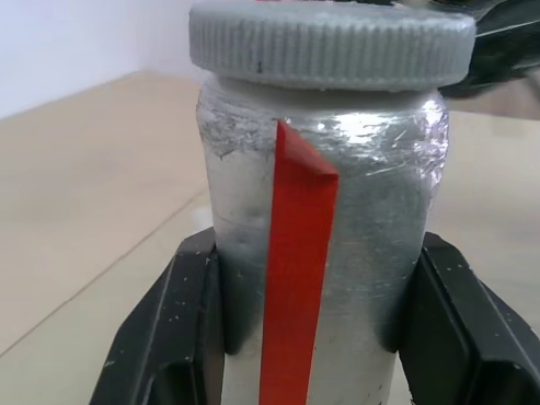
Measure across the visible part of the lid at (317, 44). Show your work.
Real span ≈ 4.2 cm
Endpoints: (190, 40), (471, 51)
Span in pixels = √((471 - 190)² + (51 - 40)²) = 281 px
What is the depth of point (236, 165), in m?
0.07
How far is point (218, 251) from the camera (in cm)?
7.9
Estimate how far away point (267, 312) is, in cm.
7.2
